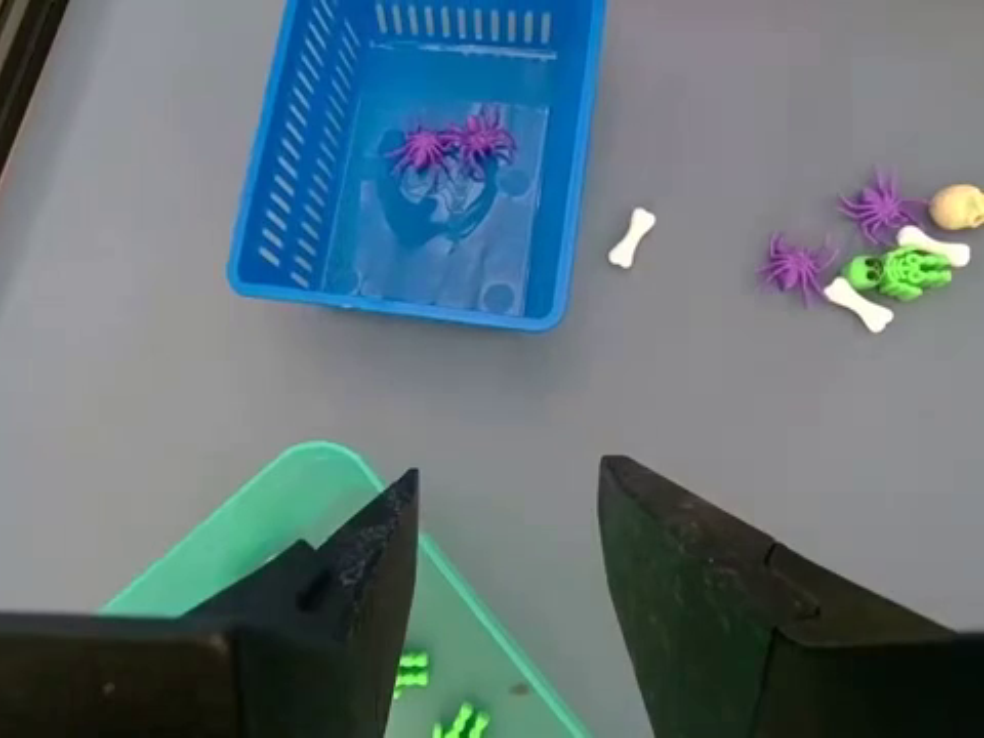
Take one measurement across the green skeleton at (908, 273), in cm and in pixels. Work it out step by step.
Actual size ≈ 3.7 cm
Edges: (843, 273), (950, 273)
Size in the image = 950 - 843 = 107 px
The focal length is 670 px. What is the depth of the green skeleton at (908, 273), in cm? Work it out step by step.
Distance from the camera = focal length * actual size / size in the image = 670 * 3.7 / 107 = 23.2 cm
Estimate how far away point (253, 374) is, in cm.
27.4
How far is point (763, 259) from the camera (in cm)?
25.8
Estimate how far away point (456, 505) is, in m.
0.255
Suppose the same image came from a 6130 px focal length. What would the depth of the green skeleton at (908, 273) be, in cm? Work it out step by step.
Distance from the camera = focal length * actual size / size in the image = 6130 * 3.7 / 107 = 212.0 cm
